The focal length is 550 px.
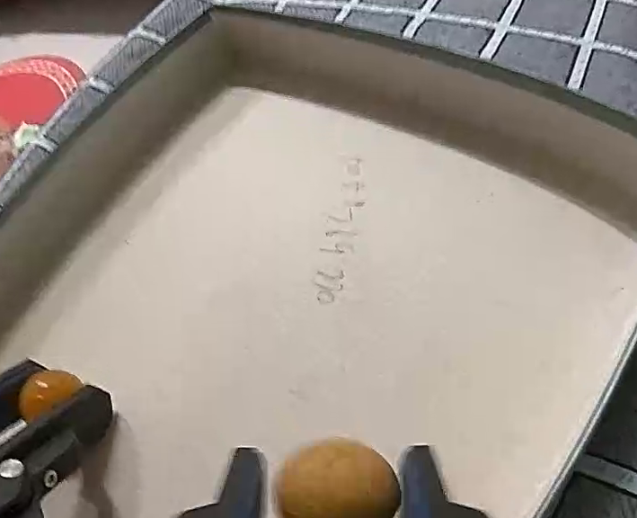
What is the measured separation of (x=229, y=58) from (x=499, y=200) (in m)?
0.139

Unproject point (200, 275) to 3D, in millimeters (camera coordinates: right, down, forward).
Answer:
(-41, 5, 188)

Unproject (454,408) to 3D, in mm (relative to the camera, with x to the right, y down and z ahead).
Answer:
(37, 40, 142)

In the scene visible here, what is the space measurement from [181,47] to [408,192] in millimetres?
123

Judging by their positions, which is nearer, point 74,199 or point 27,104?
point 74,199

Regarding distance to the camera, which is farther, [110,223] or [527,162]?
[110,223]

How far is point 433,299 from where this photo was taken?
161 millimetres

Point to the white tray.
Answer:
(623, 339)

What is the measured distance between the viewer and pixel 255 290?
7.04 inches

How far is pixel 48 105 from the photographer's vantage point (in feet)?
2.229

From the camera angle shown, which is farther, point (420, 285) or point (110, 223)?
point (110, 223)

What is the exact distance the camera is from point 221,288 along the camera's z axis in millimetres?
183

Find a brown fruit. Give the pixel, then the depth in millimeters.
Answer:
(339, 495), 99 millimeters

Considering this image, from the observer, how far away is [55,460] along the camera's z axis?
130 mm

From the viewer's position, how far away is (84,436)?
0.153 meters

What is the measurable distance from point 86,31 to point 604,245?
1.815 m

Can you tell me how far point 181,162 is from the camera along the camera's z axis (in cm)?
22.3

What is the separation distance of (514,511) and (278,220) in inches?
4.75

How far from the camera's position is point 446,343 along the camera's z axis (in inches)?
6.01
